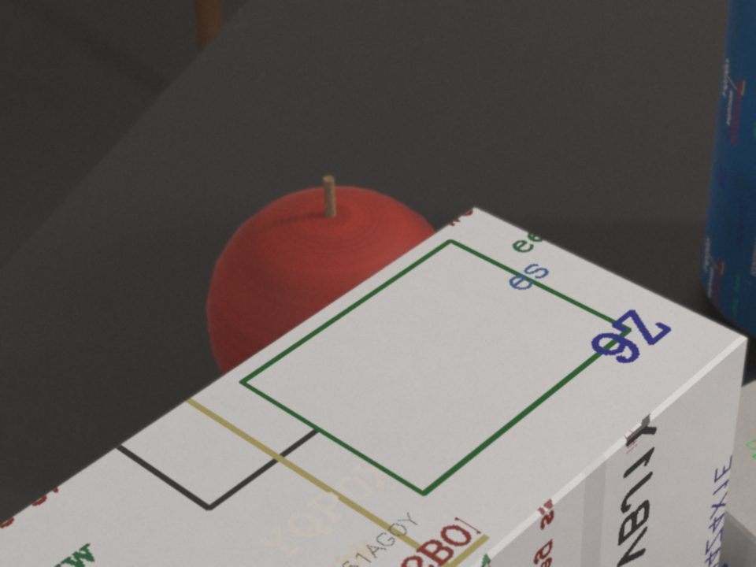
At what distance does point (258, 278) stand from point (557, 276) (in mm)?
101

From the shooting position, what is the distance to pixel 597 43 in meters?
0.581

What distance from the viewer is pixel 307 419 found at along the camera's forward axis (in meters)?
0.284

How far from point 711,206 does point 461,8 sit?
183 millimetres

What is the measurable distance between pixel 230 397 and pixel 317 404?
0.050 feet

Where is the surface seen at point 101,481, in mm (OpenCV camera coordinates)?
(-44, 32, 274)

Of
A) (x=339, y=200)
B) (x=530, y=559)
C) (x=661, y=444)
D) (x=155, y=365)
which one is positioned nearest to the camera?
(x=530, y=559)

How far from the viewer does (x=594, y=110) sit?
0.546 meters

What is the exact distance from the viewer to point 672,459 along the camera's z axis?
29.6 centimetres

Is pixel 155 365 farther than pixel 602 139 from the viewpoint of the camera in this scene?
No

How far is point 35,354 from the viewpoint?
456mm

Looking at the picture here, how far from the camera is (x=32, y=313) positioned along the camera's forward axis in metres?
0.470

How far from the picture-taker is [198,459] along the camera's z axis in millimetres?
277

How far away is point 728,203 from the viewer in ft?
1.429

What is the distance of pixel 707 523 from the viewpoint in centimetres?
32.0

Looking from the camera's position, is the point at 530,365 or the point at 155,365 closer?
the point at 530,365

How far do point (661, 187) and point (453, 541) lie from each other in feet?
0.882

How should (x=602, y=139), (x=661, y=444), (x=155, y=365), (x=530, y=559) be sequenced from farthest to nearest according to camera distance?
(x=602, y=139), (x=155, y=365), (x=661, y=444), (x=530, y=559)

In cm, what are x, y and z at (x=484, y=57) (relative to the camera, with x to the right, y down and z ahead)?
(3.6, -7.6, 57.5)

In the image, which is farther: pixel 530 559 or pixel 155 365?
pixel 155 365

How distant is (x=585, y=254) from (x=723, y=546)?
14.8 cm

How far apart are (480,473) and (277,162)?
0.879 ft

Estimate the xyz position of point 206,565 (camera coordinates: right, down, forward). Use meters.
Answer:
(-0.026, 0.043, 0.258)
